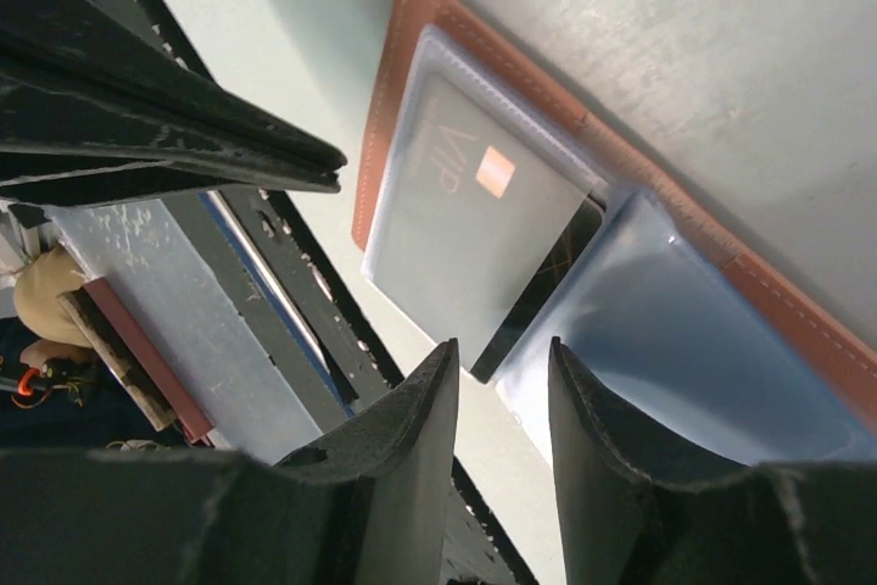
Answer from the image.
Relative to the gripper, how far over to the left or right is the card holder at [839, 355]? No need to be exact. Right by 0.07 m.
